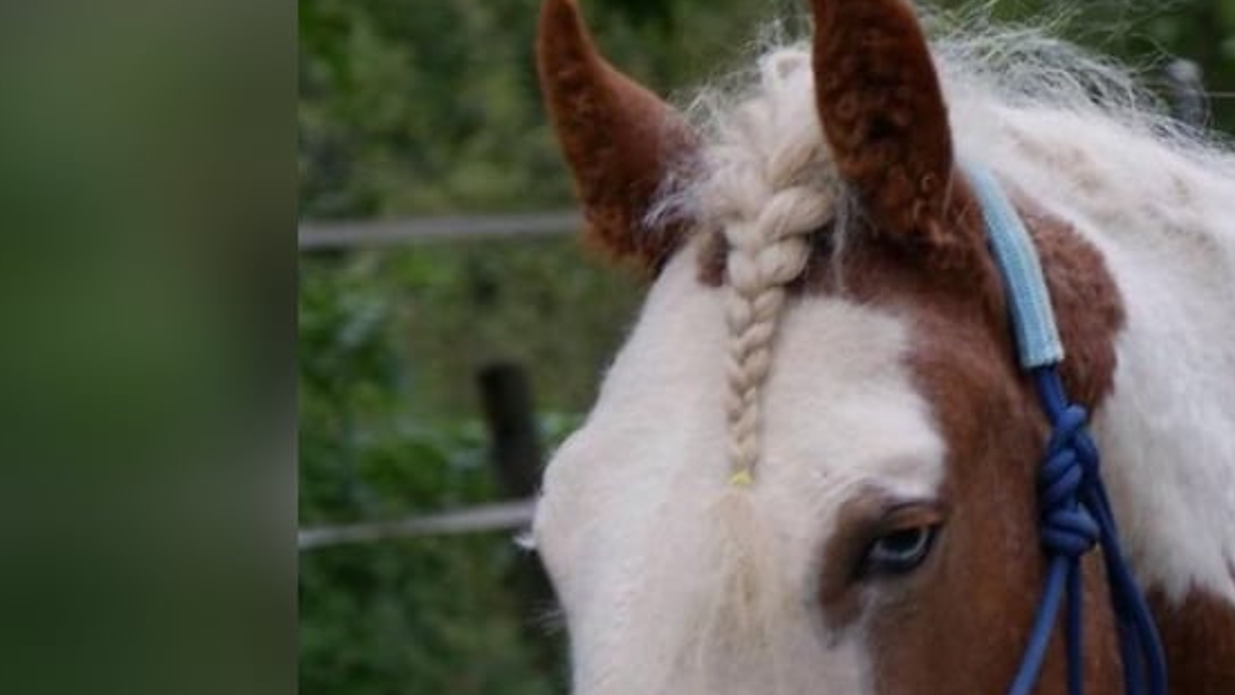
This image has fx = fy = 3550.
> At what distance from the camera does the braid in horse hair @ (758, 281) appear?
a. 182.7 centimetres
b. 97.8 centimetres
a. 182.7 centimetres
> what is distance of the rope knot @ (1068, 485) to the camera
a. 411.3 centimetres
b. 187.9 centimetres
b. 187.9 centimetres
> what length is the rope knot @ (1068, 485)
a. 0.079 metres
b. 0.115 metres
a. 0.079 metres
